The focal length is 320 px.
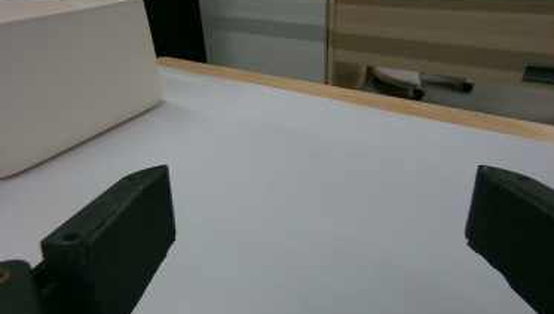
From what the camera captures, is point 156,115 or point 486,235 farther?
point 156,115

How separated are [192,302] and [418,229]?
0.18 metres

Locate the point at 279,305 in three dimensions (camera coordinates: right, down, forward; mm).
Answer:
(2, 98, 212)

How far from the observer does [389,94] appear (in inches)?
76.02

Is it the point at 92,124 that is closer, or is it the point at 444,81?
the point at 92,124

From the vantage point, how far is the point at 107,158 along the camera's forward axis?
1.235 ft

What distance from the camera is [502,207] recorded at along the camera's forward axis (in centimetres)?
7.6

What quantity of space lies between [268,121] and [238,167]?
10.6 centimetres

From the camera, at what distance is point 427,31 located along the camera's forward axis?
1286mm

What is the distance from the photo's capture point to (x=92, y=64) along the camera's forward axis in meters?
0.38

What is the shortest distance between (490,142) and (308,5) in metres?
1.30

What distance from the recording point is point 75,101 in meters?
0.38

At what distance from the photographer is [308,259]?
241 millimetres

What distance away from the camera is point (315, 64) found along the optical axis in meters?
1.59

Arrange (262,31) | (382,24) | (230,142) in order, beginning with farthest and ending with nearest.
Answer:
(262,31)
(382,24)
(230,142)

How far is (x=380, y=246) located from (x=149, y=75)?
378 mm

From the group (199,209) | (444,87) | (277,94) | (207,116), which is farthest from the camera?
(444,87)

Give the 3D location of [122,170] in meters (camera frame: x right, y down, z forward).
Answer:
(-0.167, 0.015, 0.356)

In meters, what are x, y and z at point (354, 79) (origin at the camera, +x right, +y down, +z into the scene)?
(0.461, -0.459, 1.903)

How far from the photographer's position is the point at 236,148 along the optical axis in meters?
0.38

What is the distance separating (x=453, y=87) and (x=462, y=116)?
1855 mm

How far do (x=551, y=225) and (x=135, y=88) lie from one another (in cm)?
46.4

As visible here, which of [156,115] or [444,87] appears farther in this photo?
[444,87]
